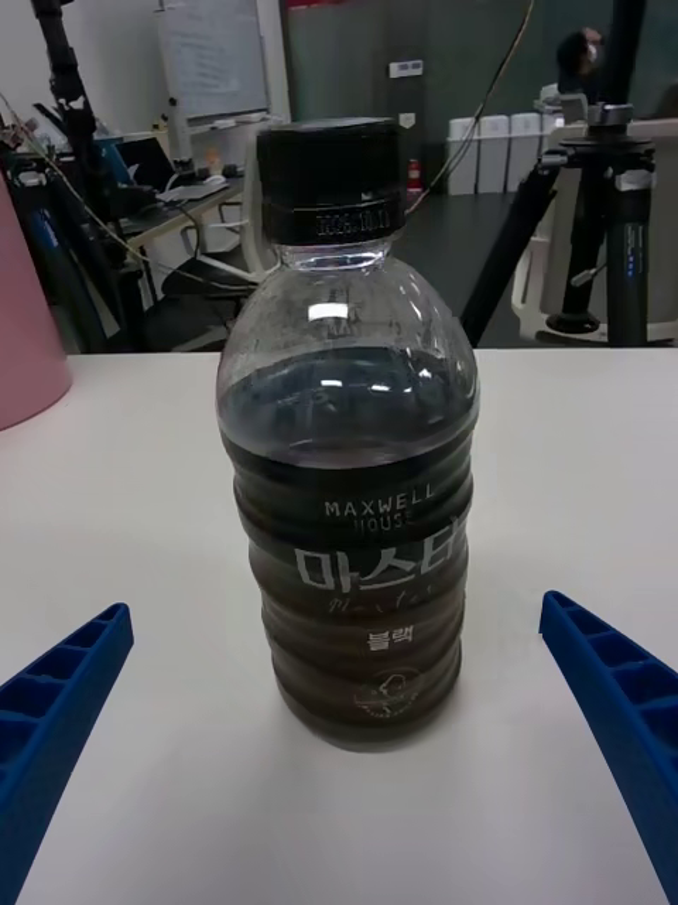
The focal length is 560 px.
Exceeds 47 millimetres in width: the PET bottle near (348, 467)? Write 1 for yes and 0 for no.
1
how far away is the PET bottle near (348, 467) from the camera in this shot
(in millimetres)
121 millimetres
